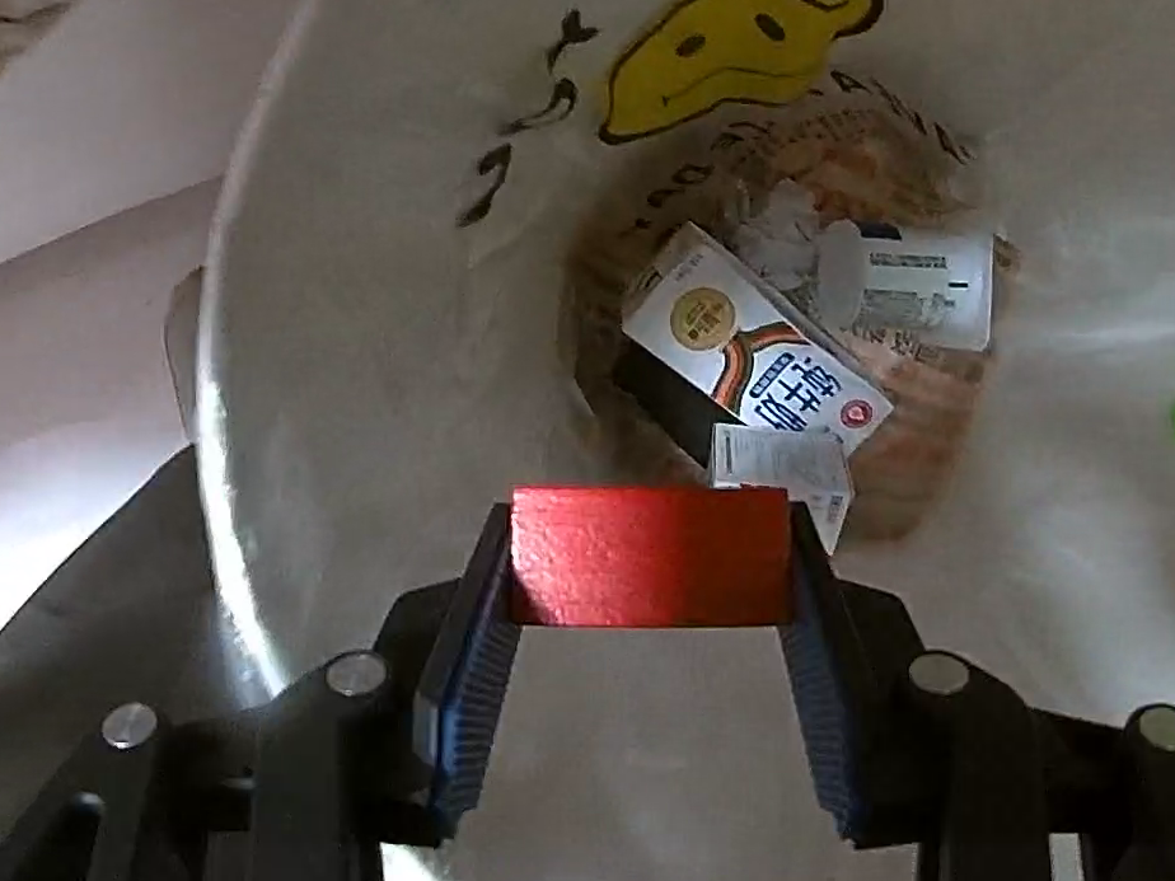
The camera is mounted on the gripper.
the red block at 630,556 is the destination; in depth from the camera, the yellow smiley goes closer
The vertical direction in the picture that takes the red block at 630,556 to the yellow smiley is up.
